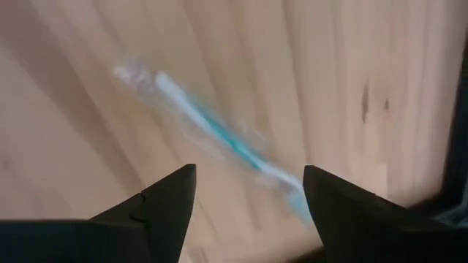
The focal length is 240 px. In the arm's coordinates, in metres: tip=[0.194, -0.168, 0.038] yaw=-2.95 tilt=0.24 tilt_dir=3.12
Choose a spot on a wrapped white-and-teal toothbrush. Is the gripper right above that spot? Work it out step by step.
Wrapped white-and-teal toothbrush: at (212, 131)
Spot straight below the gripper: (229, 129)
Offset right in the image ≈ -0.012 m
Offset up in the image ≈ 0.000 m
Image right, in the arm's axes = (cos(yaw), sin(yaw)) = (cos(-2.95), sin(-2.95)) = (-0.982, -0.190)
Image up, in the arm's axes = (-sin(yaw), cos(yaw)) = (0.190, -0.982)
Move = offset right * image right + offset up * image up = -0.012 * (-0.982, -0.190) + 0.000 * (0.190, -0.982) = (0.012, 0.002) m
Target = tip + move = (0.194, -0.168) + (0.012, 0.002) = (0.206, -0.166) m
Distance to move = sqrt(0.012^2 + 0.002^2) = 0.012 m
Lined up (within 0.02 m)? 0.012 < 0.02, so yes
